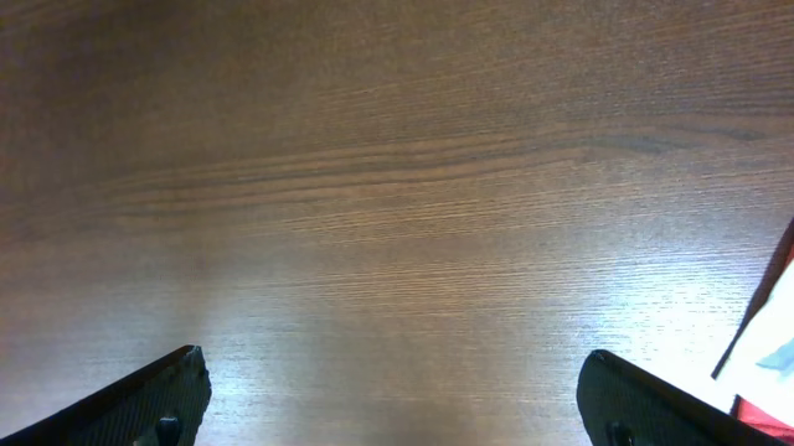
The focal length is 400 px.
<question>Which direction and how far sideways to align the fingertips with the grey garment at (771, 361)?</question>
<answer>right 9.8 inches</answer>
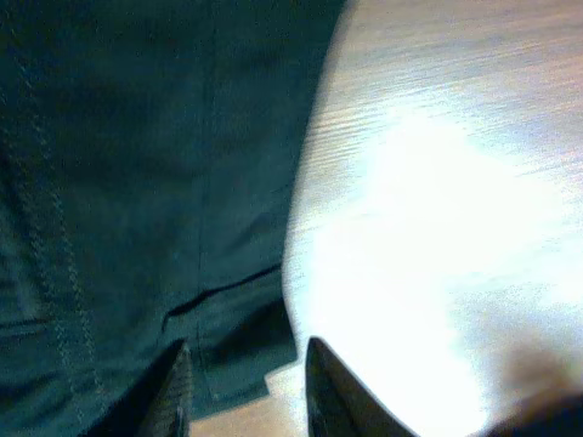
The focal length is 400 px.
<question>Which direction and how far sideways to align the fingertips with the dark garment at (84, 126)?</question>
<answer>left 2.2 inches</answer>
